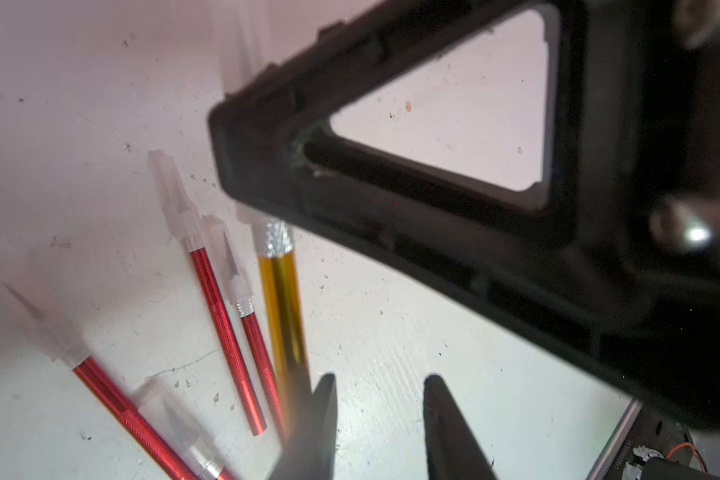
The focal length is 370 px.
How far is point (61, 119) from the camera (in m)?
0.179
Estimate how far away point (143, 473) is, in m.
0.167
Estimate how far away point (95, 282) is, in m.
0.172
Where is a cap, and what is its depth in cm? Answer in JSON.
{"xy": [50, 330], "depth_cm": 16.0}
